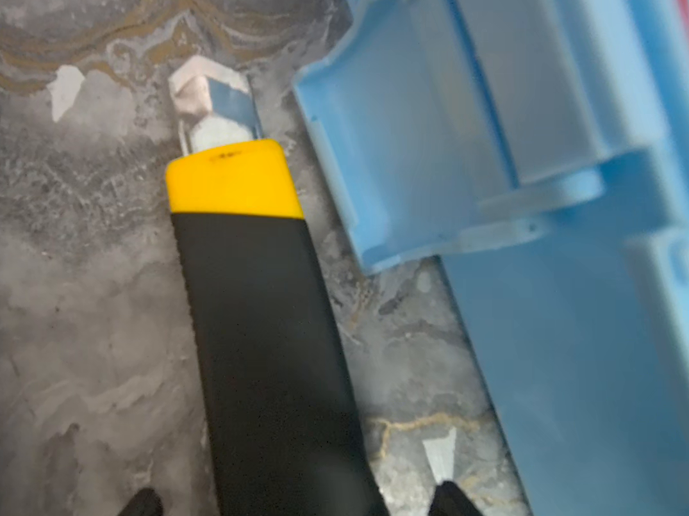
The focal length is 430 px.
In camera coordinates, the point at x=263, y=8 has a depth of 11.1 centimeters.
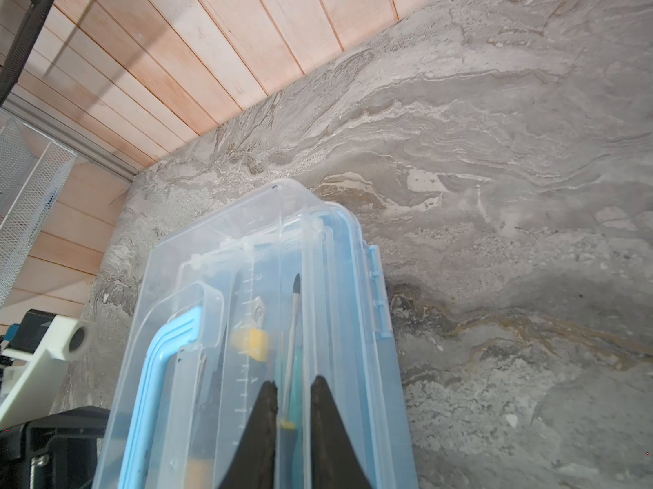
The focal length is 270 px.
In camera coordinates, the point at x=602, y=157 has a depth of 19.5 centimeters.
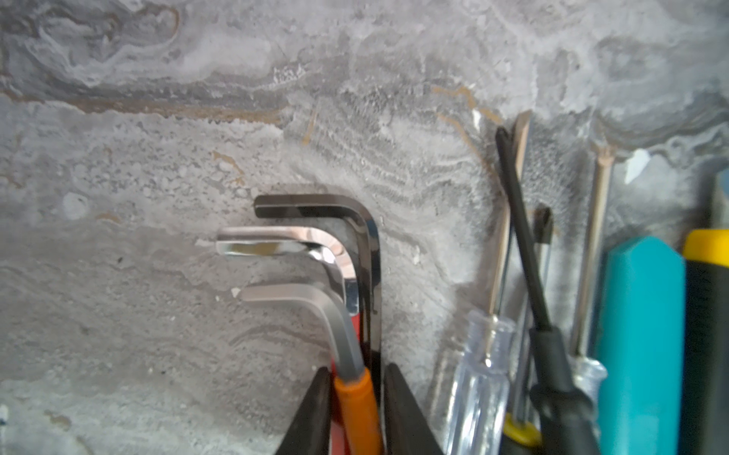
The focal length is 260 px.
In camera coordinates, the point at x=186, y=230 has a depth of 10.0 centimeters.
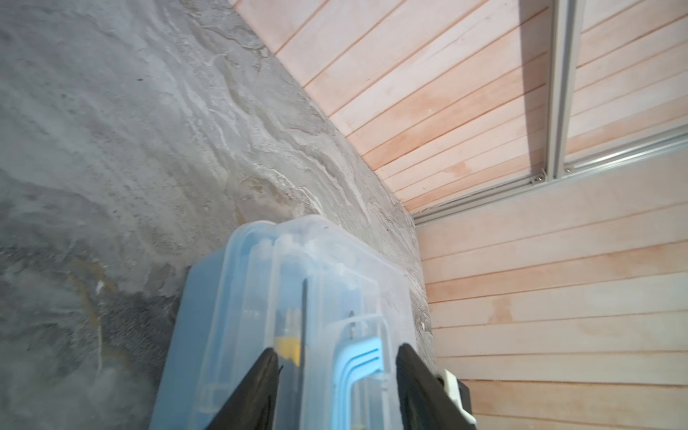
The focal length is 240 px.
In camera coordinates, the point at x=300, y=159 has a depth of 35.5 centimeters.
